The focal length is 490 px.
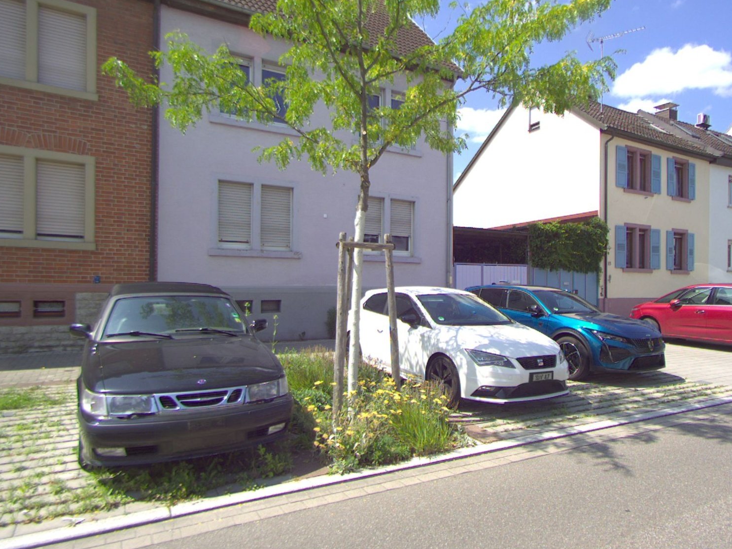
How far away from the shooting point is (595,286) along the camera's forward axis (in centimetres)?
1741

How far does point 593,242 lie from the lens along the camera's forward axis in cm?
1711

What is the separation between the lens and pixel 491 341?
18.9 ft

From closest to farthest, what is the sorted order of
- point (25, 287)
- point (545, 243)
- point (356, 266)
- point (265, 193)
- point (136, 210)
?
point (356, 266) → point (25, 287) → point (136, 210) → point (265, 193) → point (545, 243)

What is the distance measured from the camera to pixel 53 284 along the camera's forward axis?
9787 mm

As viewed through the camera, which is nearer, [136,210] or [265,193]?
[136,210]

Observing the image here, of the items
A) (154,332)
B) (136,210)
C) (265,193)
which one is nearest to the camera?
(154,332)

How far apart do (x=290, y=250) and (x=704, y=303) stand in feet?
34.1

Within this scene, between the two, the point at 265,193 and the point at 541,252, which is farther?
the point at 541,252

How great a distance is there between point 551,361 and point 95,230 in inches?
356

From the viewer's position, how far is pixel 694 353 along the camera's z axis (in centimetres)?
1048

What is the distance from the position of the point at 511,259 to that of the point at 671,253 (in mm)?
9217

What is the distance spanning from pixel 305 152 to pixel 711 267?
22172 millimetres

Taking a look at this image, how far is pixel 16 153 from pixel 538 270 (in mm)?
14140

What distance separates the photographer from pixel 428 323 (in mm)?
6402

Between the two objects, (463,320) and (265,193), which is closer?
(463,320)

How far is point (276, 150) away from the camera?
6.28m

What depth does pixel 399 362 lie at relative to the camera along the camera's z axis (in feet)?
22.5

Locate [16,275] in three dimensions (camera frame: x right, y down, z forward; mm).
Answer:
(-6569, 28, 9552)

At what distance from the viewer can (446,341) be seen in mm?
5927

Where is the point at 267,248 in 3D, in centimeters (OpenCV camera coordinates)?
(-231, -59, 1169)

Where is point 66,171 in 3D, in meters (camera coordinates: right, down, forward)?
(-5.97, -1.97, 10.11)

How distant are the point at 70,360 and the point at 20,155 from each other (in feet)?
13.4
